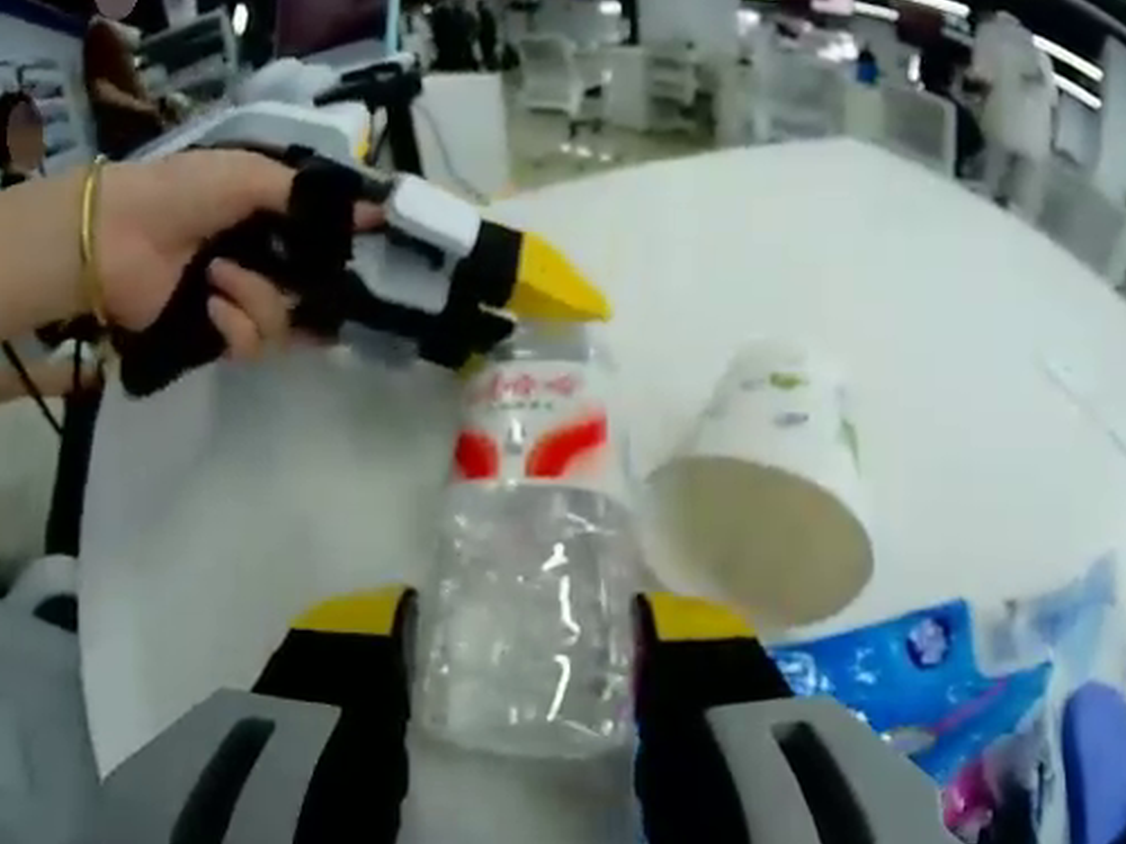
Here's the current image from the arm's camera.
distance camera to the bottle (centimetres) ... 9
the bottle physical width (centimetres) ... 5
